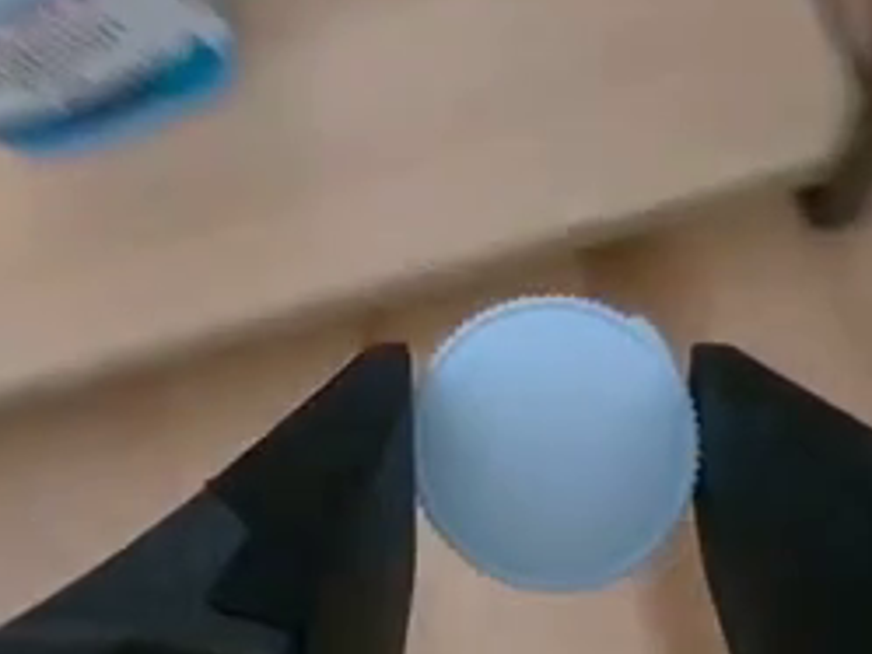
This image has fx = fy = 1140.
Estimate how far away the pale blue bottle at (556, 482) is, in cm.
10.1
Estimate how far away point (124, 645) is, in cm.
3.8
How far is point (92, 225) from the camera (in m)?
0.213
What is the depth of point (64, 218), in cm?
21.5
